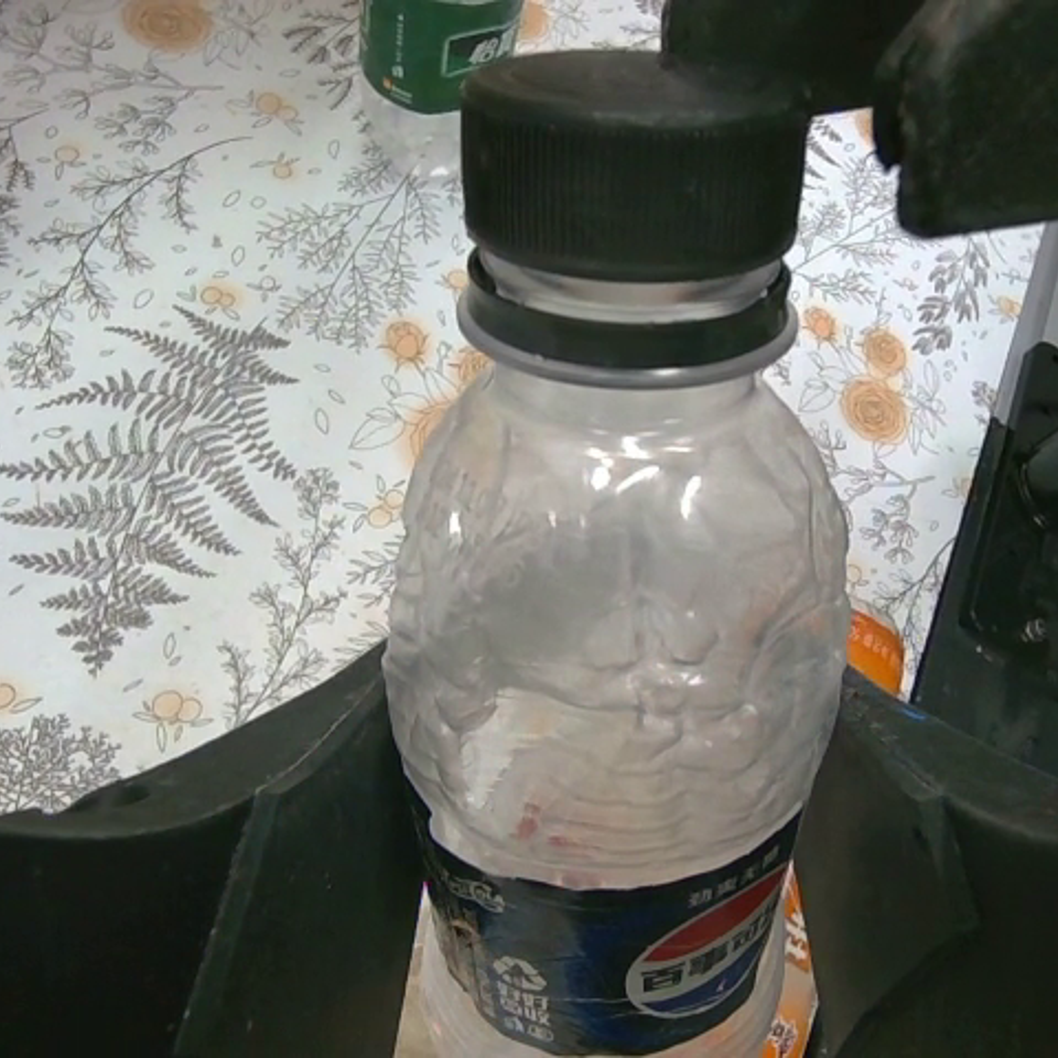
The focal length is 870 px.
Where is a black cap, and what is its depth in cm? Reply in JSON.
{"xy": [627, 166], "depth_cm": 6.3}
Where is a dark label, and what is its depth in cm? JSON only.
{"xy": [578, 970], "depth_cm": 9.5}
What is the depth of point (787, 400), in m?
0.441
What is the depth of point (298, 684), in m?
0.323
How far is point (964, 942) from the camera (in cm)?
6.3
